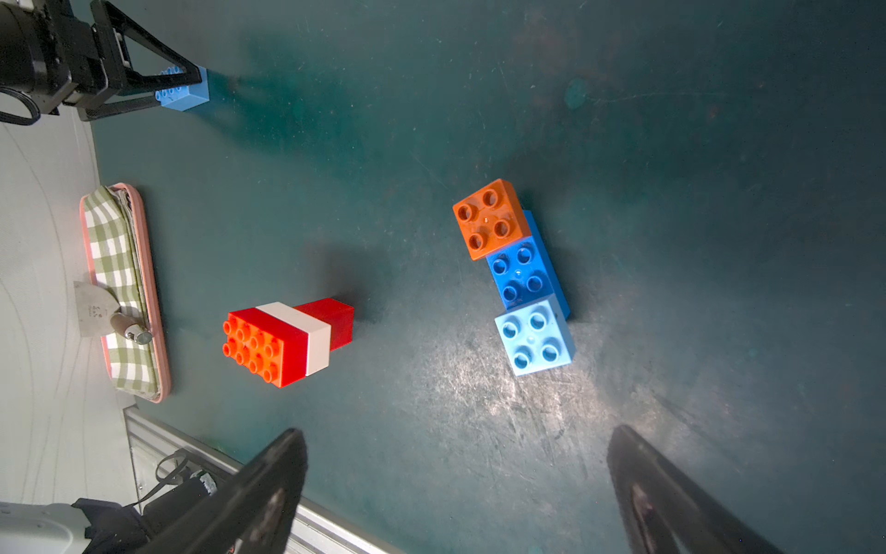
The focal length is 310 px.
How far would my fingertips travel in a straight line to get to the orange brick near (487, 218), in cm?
Something like 11.2 cm.

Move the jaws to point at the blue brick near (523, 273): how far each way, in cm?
You'd go 4.4 cm to the right and 0.6 cm up.

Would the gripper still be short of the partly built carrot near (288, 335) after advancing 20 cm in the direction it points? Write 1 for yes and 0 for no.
0

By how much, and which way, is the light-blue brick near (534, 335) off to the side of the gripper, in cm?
About 4.6 cm to the right.

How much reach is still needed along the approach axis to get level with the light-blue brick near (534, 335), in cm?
7.1 cm ahead.

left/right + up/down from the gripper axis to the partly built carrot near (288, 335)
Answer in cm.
The alignment correction needed for the partly built carrot near (288, 335) in the gripper frame is 10.9 cm to the left and 4.2 cm down.

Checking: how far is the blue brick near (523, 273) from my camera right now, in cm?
That's 18.3 cm.

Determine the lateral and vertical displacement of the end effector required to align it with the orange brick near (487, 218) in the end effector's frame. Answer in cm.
In gripper coordinates, pointing the fingers straight at the orange brick near (487, 218) calls for a shift of 2.2 cm to the right and 3.7 cm up.

